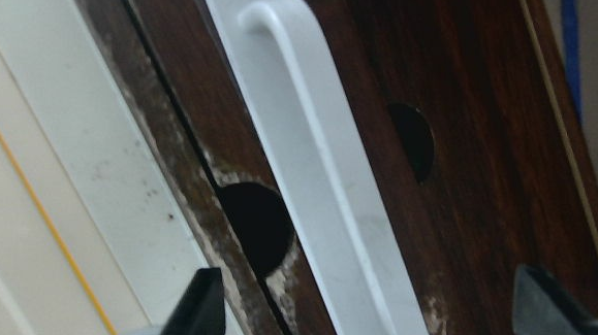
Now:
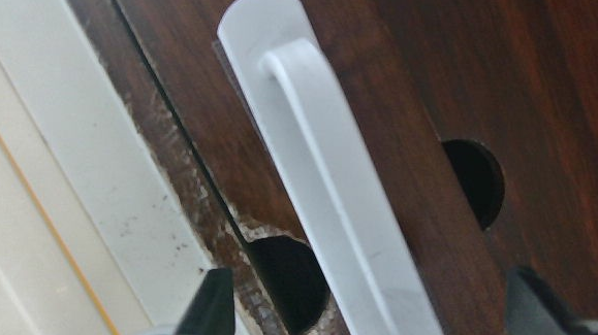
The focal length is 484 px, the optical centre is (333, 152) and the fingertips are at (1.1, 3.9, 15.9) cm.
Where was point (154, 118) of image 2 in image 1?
[133, 61]
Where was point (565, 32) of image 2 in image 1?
[479, 21]
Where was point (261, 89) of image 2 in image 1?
[239, 41]
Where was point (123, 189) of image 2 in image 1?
[95, 132]
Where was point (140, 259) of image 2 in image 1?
[111, 203]
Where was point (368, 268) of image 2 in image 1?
[344, 198]
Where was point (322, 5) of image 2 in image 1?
out of view
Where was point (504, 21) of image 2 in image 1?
[434, 6]
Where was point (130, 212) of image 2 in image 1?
[102, 156]
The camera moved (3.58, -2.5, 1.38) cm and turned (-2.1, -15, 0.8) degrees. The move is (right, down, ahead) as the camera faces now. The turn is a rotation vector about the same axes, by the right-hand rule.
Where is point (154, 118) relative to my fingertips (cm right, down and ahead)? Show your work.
Match in image 1: (133, 61)
Lens distortion: small
With the camera's turn undone = (133, 61) rotated by (2.1, 15, -0.8) degrees = (268, 51)
Disparity in x = 268 − 154 = 114 px
Pixels from centre = 268 − 333 = -65 px
Depth = (focal length × move right − pixels from centre × move ahead) ÷ disparity = (484 × 3.58 − (-65) × 1.38) ÷ 114 = (1732.72 − (-89.7)) ÷ 114 = 1822.42 ÷ 114 = 16.0 cm
Right of the camera = (x − centre x) × depth ÷ focal length = (154 − 333) × 16.0 ÷ 484 = -5.9 cm
Down from the camera = (y − centre y) × depth ÷ focal length = (118 − 152) × 16.0 ÷ 484 = -1.1 cm
From the fingertips = (right, down, depth) − fingertips = (-5.9, -1.1, 16.0) − (1.1, 3.9, 15.9) = (-7.0, -5.0, 0.1) cm
Is that point where the fingertips would close? no
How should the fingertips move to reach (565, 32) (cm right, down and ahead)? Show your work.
Match in image 1: (479, 21)
Lens distortion: small
With the camera's turn undone = (479, 21) rotated by (2.1, 15, -0.8) degrees = (633, -20)
Disparity in x = 633 − 565 = 68 px
Pixels from centre = 633 − 333 = 300 px
Depth = (focal length × move right − pixels from centre × move ahead) ÷ disparity = (484 × 3.58 − 300 × 1.38) ÷ 68 = (1732.72 − 414) ÷ 68 = 1318.72 ÷ 68 = 19.4 cm
Right of the camera = (x − centre x) × depth ÷ focal length = (565 − 333) × 19.4 ÷ 484 = 9.3 cm
Down from the camera = (y − centre y) × depth ÷ focal length = (32 − 152) × 19.4 ÷ 484 = -4.8 cm
From the fingertips = (right, down, depth) − fingertips = (9.3, -4.8, 19.4) − (1.1, 3.9, 15.9) = (8.2, -8.7, 3.5) cm
Is that point where the fingertips would close? no
